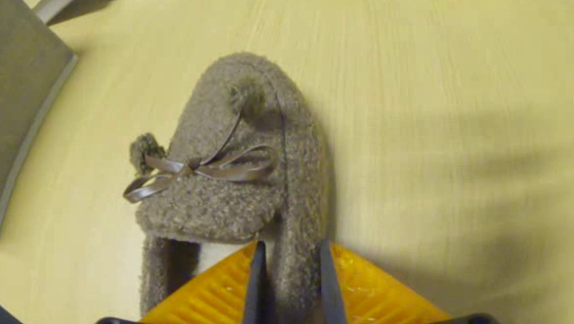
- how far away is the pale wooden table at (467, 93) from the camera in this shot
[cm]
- about 21.8 cm
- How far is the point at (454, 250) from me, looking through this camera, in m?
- about 0.176 m
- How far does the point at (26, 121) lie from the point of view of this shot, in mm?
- about 267 mm
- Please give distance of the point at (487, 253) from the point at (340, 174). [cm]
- about 11.6 cm
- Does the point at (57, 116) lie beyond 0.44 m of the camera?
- no
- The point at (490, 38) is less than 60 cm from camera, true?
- yes
